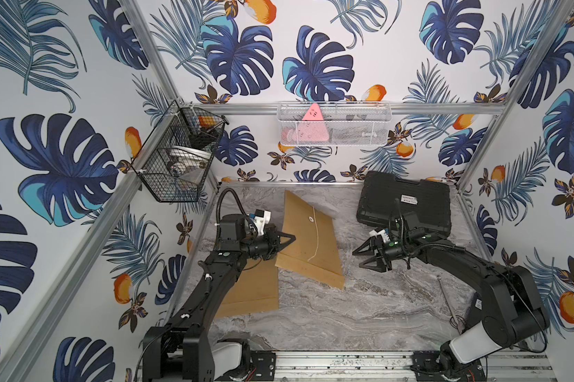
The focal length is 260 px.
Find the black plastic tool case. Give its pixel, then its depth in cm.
(423, 204), 106.8 cm
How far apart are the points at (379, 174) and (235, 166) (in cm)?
68.1
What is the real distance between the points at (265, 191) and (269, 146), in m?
0.215
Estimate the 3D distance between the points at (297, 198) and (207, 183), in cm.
53.9
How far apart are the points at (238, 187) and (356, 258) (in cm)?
66.4
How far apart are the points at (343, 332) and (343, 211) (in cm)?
50.6
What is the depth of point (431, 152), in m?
1.140
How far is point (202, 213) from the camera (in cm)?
117.0
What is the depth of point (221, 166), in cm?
121.8
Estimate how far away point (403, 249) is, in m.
0.718
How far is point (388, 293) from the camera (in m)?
0.908
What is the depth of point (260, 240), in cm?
72.2
